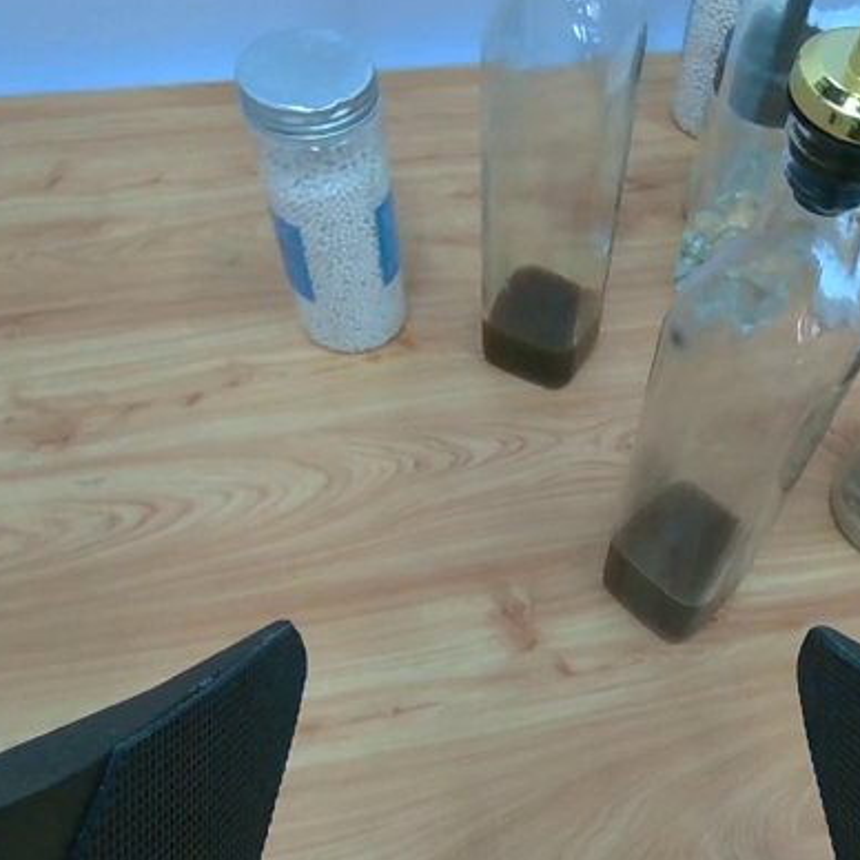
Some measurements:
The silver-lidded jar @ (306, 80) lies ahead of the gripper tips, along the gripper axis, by 29cm.
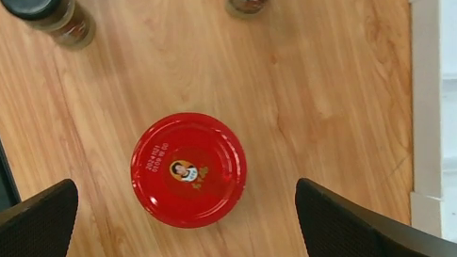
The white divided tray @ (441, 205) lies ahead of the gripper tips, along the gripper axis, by 8cm.
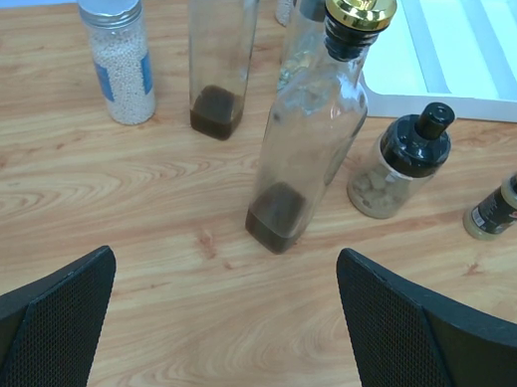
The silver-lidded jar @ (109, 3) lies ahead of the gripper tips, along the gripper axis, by 29cm.
